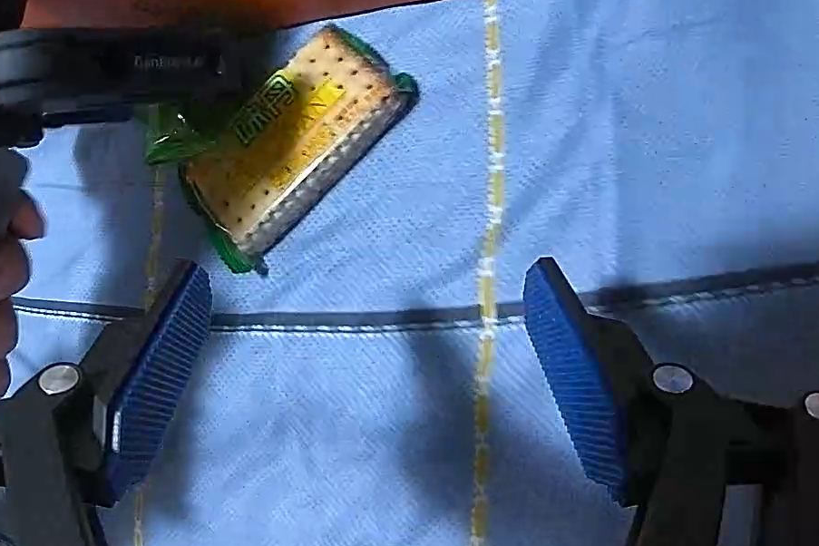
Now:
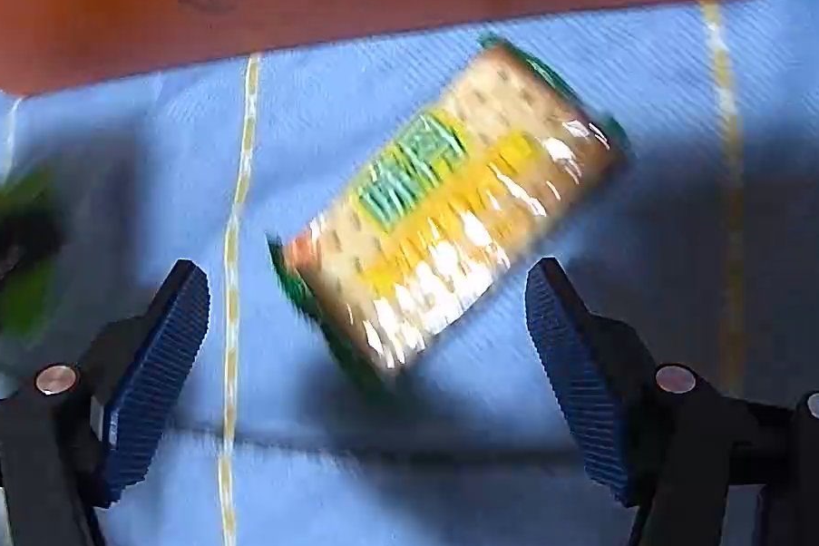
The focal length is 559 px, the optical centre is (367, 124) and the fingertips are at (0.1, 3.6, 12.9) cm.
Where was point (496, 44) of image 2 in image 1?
[328, 29]
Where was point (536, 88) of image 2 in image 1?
[348, 53]
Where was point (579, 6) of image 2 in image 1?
[395, 2]
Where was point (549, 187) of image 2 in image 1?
[348, 117]
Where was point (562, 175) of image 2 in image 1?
[359, 109]
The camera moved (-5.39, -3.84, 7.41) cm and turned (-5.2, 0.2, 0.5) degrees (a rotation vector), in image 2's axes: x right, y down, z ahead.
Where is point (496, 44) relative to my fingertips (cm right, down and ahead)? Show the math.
Match in image 1: (328, 29)
Lens distortion: small
Corrected for the turn = (328, 29) rotated by (5.2, -0.2, -0.5) degrees = (324, -24)
Parallax in x = 324 - 496 = -172 px
Pixels from centre = 324 - 367 = -43 px
Depth = (focal length · move right - pixels from centre · move ahead) / parallax = (559 · (-5.39) - (-43) · 7.41) / (-172) = (-3013.01 - (-318.63)) / (-172) = -2694.38 / (-172) = 15.7 cm
Right of the camera = (x - centre x) · depth / focal length = (496 - 367) · 15.7 / 559 = 3.6 cm
Down from the camera = (y - centre y) · depth / focal length = (44 - 124) · 15.7 / 559 = -2.2 cm
From the fingertips = (right, down, depth) - fingertips = (3.6, -2.2, 15.7) - (0.1, 3.6, 12.9) = (3.5, -5.8, 2.8) cm
Between the fingers? no
